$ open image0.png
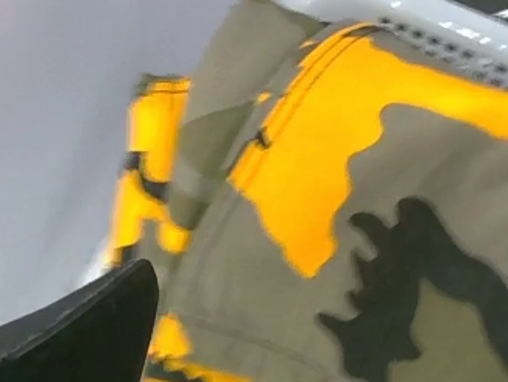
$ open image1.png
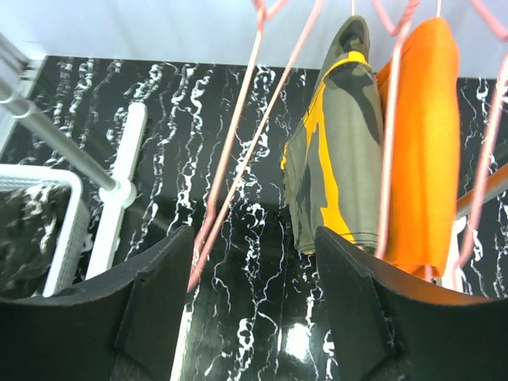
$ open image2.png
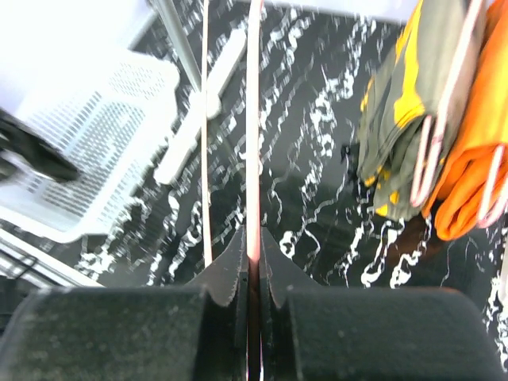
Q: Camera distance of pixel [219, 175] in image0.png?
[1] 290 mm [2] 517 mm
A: [1]
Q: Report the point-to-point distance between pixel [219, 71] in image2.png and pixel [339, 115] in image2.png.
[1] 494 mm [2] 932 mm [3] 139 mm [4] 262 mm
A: [4]
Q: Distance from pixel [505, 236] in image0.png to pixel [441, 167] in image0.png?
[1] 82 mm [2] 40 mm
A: [2]
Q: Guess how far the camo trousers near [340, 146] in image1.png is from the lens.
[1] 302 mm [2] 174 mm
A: [1]
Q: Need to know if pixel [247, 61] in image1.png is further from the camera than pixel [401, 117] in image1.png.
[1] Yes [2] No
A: [1]
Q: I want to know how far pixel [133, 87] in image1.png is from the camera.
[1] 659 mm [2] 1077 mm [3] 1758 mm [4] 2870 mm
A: [1]
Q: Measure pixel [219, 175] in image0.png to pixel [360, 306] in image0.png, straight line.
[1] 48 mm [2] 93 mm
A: [2]
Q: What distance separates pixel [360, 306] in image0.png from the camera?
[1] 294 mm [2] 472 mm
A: [1]
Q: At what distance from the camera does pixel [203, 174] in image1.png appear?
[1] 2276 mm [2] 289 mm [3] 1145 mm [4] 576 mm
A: [4]
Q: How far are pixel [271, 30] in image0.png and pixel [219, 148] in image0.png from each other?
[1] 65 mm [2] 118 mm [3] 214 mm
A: [1]
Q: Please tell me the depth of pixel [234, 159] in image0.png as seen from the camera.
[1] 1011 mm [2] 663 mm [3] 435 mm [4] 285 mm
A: [4]
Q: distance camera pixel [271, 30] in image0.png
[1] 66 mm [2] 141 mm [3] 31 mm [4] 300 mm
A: [4]
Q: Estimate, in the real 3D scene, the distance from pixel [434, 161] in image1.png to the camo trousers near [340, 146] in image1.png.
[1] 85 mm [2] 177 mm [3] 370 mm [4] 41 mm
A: [1]
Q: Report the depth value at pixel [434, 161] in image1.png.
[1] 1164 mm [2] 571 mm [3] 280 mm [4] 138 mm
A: [3]
